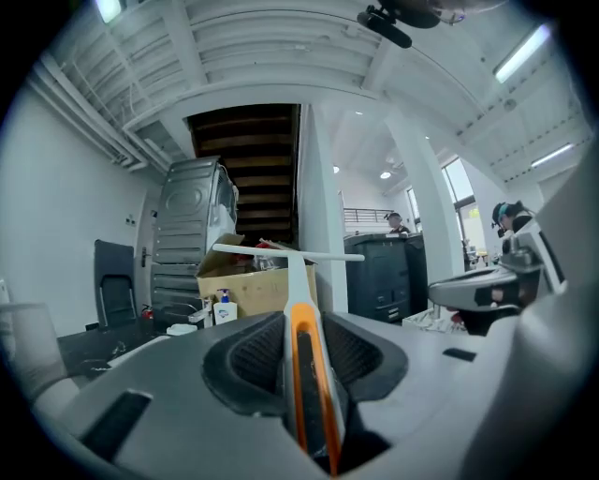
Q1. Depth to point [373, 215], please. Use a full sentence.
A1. Point [373, 215] has a depth from the camera of 566.6 cm.

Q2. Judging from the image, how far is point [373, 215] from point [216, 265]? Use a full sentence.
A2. From point [373, 215] to point [216, 265] it is 622.1 cm.

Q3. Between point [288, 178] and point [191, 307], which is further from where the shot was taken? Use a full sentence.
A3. When point [191, 307] and point [288, 178] are compared by camera distance, the farther is point [288, 178].

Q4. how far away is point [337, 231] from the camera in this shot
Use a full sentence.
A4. The camera sees point [337, 231] at a depth of 88.2 cm.

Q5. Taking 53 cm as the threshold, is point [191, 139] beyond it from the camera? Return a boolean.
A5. True

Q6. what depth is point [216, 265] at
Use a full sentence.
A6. Relative to the camera, point [216, 265] sits at a depth of 76.7 cm.

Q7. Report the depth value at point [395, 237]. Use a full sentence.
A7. From the viewpoint of this photo, point [395, 237] is 97.9 cm away.

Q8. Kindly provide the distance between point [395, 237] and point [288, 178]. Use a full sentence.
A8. Going straight from point [395, 237] to point [288, 178] covers 154.7 cm.

